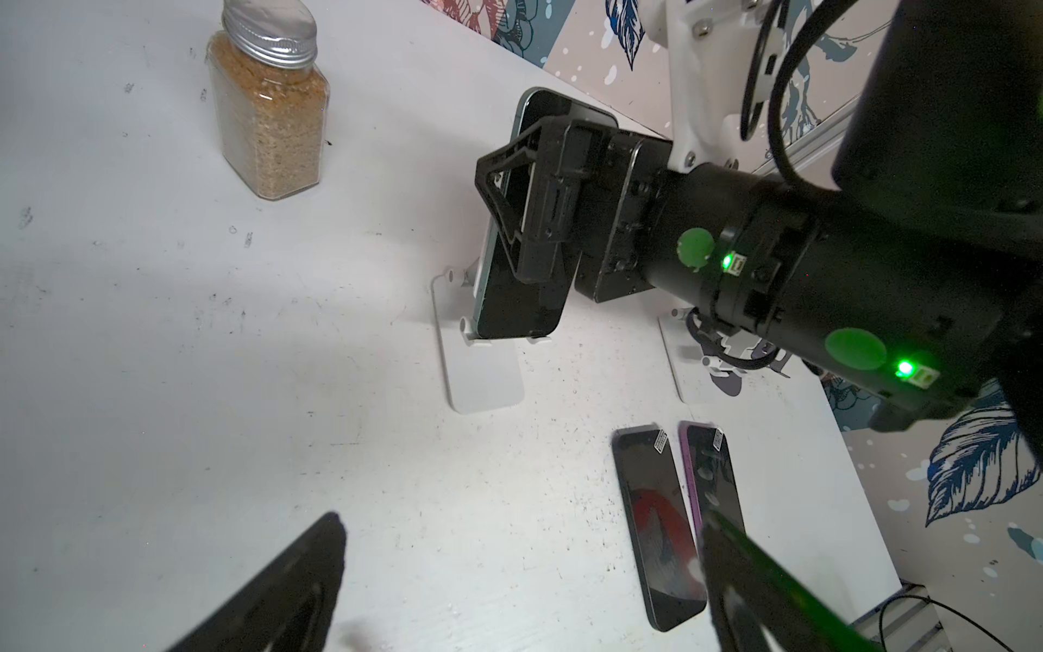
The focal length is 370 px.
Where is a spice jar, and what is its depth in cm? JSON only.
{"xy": [265, 113], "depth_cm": 20.9}
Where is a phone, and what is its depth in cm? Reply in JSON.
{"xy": [519, 305], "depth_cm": 25.2}
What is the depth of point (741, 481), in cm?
43.1
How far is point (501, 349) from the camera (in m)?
0.32
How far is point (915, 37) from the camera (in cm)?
8.5
